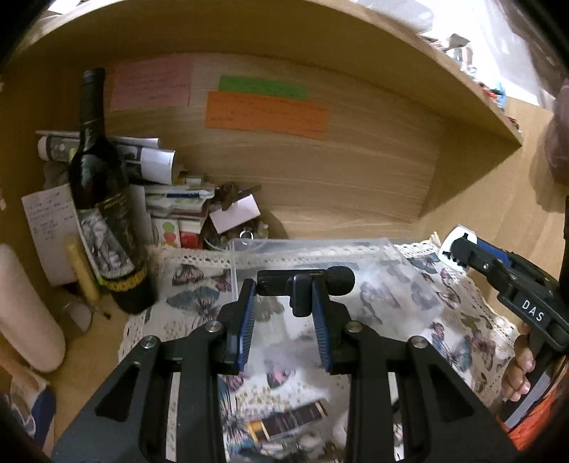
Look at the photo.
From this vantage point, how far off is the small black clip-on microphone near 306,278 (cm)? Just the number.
11.7
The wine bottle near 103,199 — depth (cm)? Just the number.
15.1
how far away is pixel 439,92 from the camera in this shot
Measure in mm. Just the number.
204
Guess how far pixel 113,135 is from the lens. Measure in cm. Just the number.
25.8
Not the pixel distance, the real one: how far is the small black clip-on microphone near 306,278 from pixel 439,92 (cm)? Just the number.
31.2
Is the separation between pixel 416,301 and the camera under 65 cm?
Yes.
